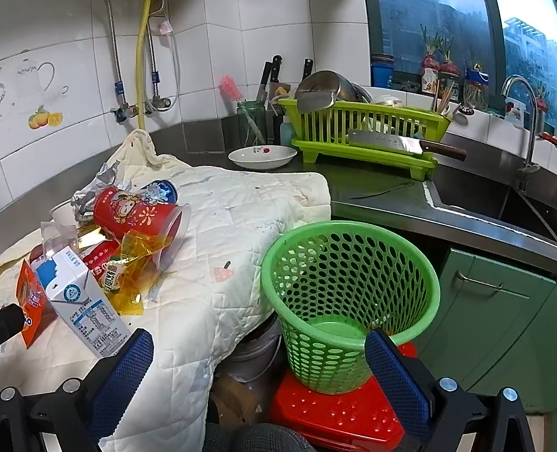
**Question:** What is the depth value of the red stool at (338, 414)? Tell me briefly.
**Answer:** Approximately 37.7 centimeters.

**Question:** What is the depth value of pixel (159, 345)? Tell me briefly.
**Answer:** Approximately 21.2 centimeters.

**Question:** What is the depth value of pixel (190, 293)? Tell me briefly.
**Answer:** Approximately 27.4 centimeters.

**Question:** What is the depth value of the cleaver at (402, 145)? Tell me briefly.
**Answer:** Approximately 55.5 centimeters.

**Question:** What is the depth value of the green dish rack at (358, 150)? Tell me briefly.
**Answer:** Approximately 61.0 centimeters.

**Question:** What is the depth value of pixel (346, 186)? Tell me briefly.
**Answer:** Approximately 54.8 centimeters.

